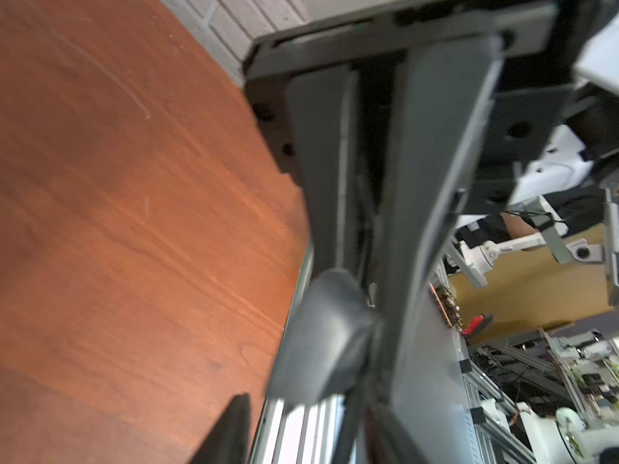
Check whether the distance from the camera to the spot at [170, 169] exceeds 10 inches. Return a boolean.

true

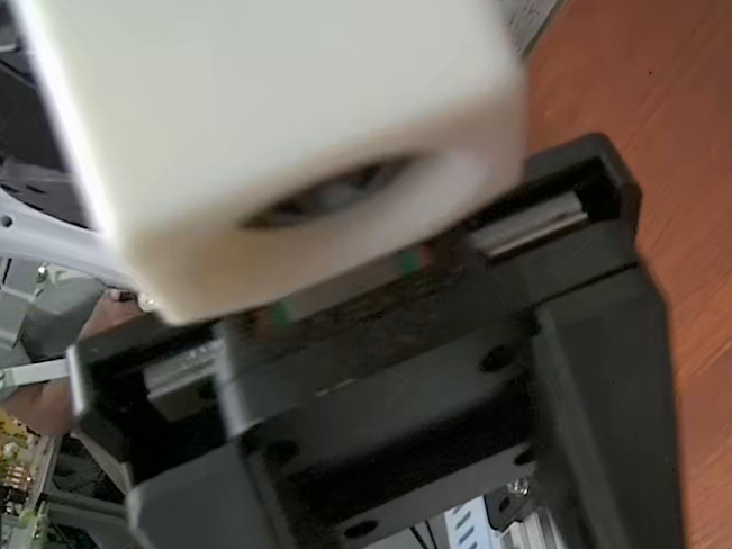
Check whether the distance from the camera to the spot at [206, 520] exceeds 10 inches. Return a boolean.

false

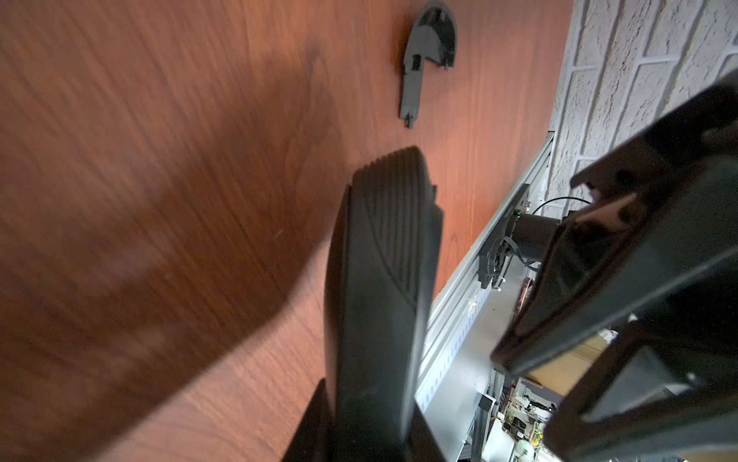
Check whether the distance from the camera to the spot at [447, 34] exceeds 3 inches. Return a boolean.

true

